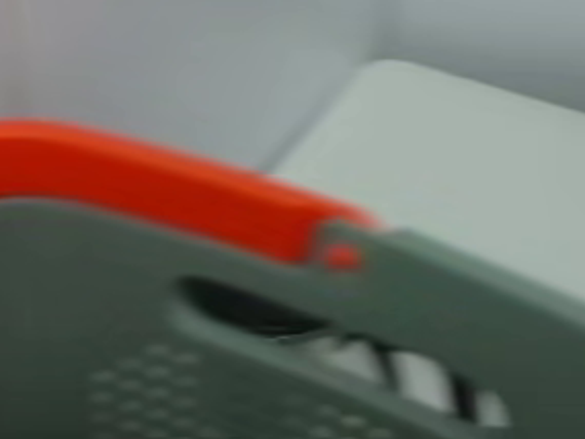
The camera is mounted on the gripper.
Prompt: Which is farther from the spot the photo was taken from, the surface at x=251, y=52 or the surface at x=52, y=288?
Response: surface at x=251, y=52

Prompt: Ranking the surface at x=177, y=312 and the surface at x=555, y=167 by distance from the camera, which comes out farther?
Response: surface at x=555, y=167

Prompt: Tell me the distance between the surface at x=555, y=167 and the surface at x=251, y=52. Use inches. A rough figure will do. Digits only.
Response: 8

Prompt: How far is it from the surface at x=165, y=206 over to the surface at x=257, y=165, in inches? A rough figure will do. Digits only.
Response: 12

Prompt: What's the distance from my viewpoint to the surface at x=165, y=206, in inches? A rough figure will do. Digits only.
Response: 15

Prompt: Camera distance of the surface at x=257, y=165, in inches? A rough figure will do. Digits only.
Response: 27

